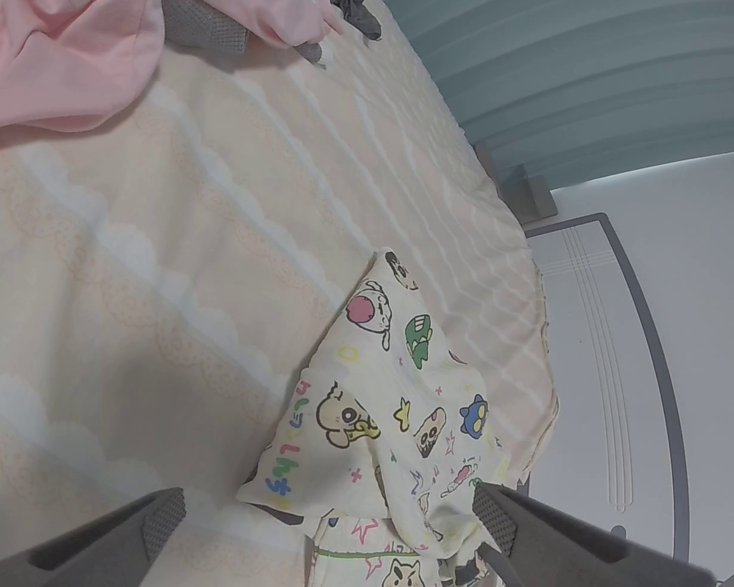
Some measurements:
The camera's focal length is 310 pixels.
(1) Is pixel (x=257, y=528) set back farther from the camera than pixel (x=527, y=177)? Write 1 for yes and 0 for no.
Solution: 0
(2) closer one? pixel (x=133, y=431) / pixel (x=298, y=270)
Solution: Pixel (x=133, y=431)
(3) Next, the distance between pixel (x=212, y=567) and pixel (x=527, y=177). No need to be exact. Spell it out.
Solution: One hundred seventy-five centimetres
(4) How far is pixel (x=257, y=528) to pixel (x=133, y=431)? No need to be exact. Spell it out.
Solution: Eight centimetres
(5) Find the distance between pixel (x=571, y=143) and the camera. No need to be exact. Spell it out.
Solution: One hundred thirty centimetres
